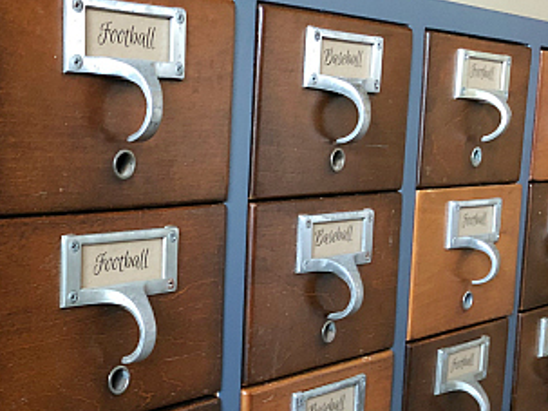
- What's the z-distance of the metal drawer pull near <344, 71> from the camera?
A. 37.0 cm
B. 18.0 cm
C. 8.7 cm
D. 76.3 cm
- D.
